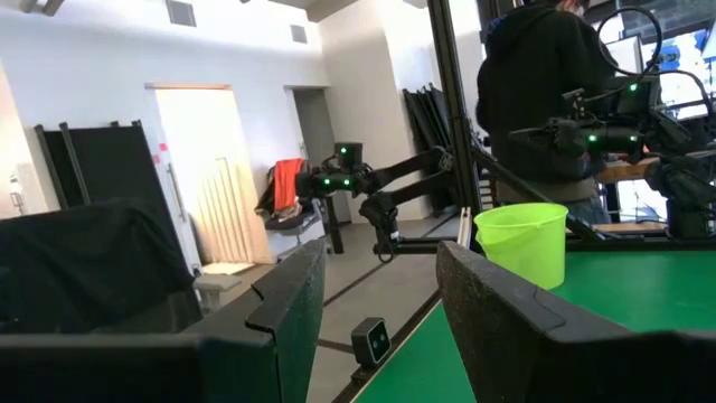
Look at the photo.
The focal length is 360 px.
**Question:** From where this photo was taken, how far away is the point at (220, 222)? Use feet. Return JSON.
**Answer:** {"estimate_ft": 14.5}

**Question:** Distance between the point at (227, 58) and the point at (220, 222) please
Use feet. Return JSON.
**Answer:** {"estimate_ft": 6.4}

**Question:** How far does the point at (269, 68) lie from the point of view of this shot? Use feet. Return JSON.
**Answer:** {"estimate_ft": 15.4}

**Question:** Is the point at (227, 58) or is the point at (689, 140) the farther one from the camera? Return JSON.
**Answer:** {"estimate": "point at (227, 58)"}

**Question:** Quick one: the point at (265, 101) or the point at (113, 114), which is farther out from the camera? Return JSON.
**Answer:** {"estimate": "point at (265, 101)"}

